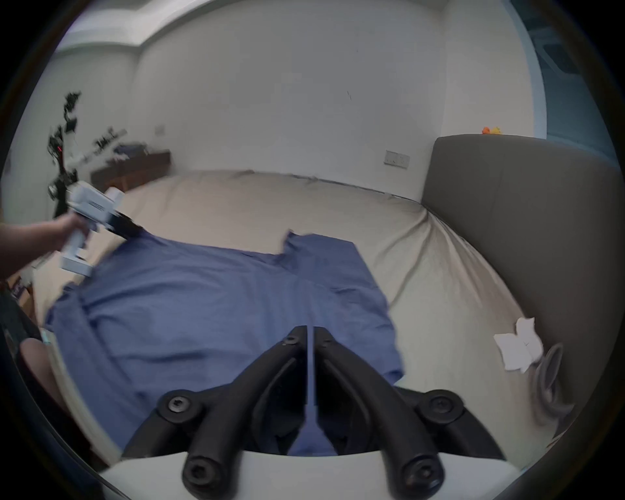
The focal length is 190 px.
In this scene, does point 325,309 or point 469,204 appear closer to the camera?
point 325,309

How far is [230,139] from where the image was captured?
119.5 cm

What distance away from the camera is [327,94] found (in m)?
0.944

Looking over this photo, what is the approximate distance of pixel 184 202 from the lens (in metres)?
0.616

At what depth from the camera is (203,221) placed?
1.607ft

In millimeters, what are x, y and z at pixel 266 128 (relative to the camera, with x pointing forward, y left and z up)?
(1128, 338, 885)

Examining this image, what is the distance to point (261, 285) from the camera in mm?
303

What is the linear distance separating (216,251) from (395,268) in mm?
391

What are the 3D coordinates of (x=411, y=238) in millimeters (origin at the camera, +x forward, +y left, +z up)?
(504, -297, 36)

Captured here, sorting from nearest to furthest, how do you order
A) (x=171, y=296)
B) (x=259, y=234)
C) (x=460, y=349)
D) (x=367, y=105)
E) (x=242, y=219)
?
(x=460, y=349)
(x=171, y=296)
(x=259, y=234)
(x=242, y=219)
(x=367, y=105)

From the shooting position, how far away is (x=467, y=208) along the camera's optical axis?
2.096 ft

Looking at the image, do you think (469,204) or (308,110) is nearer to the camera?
(469,204)

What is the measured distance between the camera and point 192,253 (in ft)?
1.148

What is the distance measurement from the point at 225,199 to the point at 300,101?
0.917 m

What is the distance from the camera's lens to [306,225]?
20.28 inches

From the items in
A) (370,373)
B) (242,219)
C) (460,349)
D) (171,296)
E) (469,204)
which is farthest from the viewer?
(469,204)

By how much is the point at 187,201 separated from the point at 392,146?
1252mm

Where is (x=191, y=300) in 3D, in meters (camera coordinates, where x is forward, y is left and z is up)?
(0.252, 0.198, -0.081)

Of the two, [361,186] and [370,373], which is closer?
[370,373]

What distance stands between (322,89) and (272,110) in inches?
14.95

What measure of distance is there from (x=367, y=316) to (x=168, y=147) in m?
2.113

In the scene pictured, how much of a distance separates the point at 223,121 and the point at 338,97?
35.11 inches

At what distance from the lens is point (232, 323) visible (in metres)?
0.233
